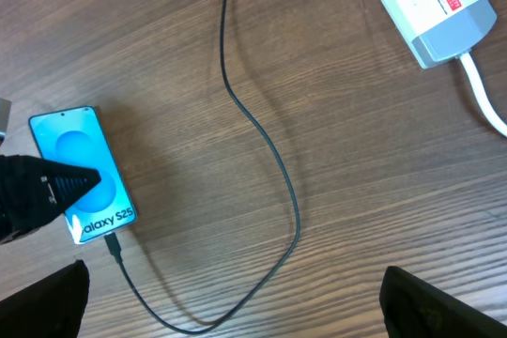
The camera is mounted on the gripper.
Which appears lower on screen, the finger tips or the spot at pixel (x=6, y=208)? the finger tips
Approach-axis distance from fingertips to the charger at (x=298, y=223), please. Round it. 20 cm
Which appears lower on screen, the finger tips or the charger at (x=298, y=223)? the finger tips
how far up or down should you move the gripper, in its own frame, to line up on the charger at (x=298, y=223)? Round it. down by 12 cm
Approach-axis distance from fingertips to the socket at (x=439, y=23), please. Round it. 22 cm
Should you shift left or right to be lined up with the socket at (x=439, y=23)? right
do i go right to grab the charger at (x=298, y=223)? yes
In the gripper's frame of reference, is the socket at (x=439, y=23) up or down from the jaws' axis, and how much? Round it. up by 8 cm
